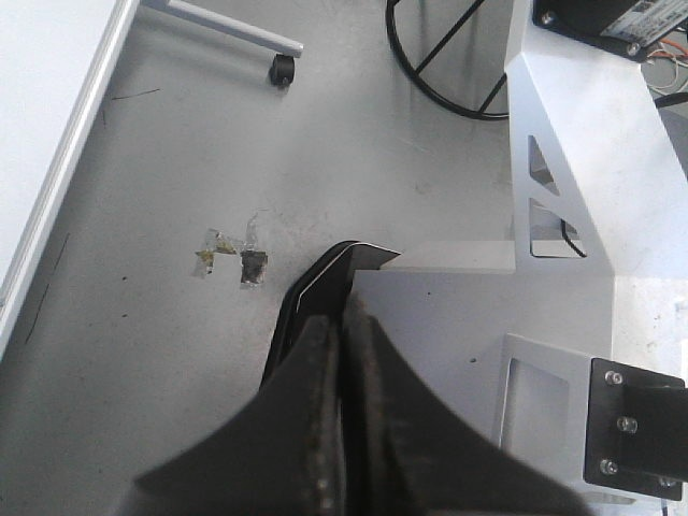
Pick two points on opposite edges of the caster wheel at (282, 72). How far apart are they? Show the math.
Actual size ≈ 6.1 cm
Endpoints: (282, 55), (282, 85)
Apparent size = 85 − 55 = 30 px
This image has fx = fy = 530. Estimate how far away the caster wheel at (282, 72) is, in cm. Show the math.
Depth = focal length × actual size / apparent size = 530 × 6.1 / 30 = 107.8 cm
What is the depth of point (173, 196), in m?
1.024
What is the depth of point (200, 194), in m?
1.039
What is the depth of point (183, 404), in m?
0.940
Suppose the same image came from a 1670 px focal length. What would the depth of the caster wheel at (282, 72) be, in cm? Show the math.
Depth = focal length × actual size / apparent size = 1670 × 6.1 / 30 = 339.6 cm
